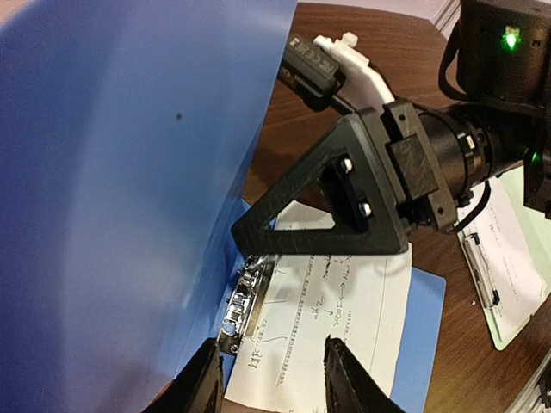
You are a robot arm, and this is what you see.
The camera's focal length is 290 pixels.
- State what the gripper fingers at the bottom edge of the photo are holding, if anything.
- The fingers are open, with nothing visibly held between them.
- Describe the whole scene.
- A blue folder with a metal clip mechanism and handwritten white pages is open on a dark brown wooden table, its cover raised on the left. A black robot arm with a triangular end piece and a small green light extends over the pages from the upper right. More papers with a clip lie at the right edge, and two dark gripper fingers show at the bottom.
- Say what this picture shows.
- An open blue folder with handwritten papers lies on a dark wooden table, with a black robot arm reaching over it.
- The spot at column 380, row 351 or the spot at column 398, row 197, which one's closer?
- The spot at column 398, row 197.
